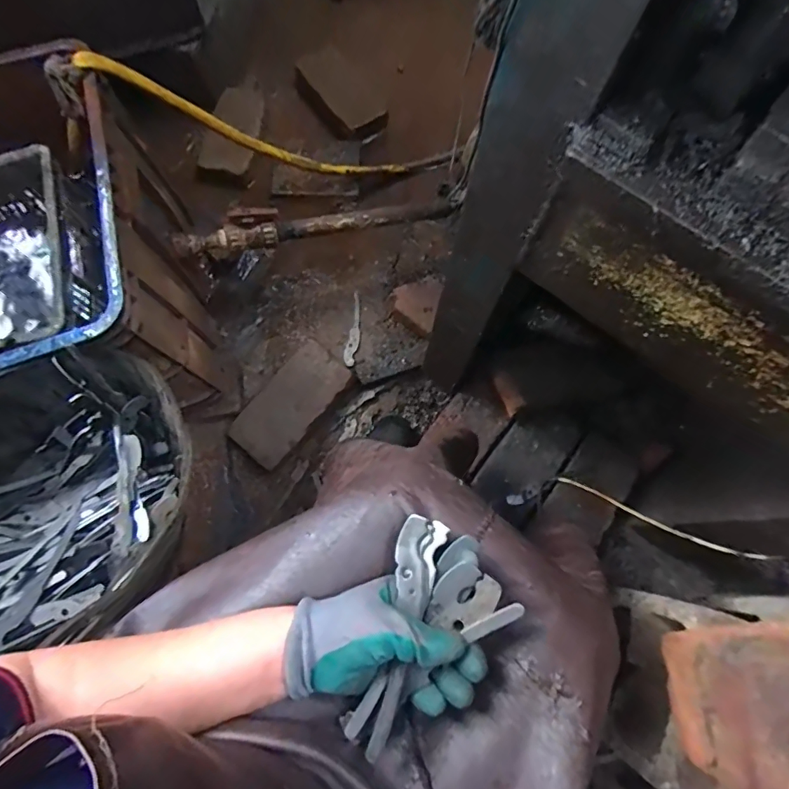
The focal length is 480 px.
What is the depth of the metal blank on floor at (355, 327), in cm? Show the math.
Edges: (359, 295), (345, 366)
True span ≈ 14.8 cm
Apparent span = √((359 − 345)² + (366 − 295)²) = 72 px
Distance = focal length × true span ÷ apparent span = 480 × 14.8 ÷ 72 = 98.7 cm
